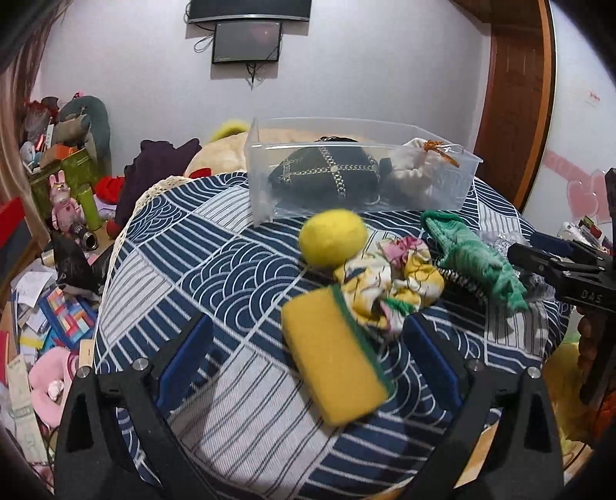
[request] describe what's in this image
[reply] An open black gripper faces a surface covered in blue-and-white patterned fabric, with a sponge, a yellow ball, crumpled cloths and a clear plastic bin on it, in a cluttered room.
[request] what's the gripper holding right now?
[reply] nothing, the jaws are open
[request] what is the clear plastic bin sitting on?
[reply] the blue-and-white patterned fabric
[request] depth of the yellow-and-green sponge seen at <335, 357>
No need to be exact. Spell it out.
[reply] nine centimetres
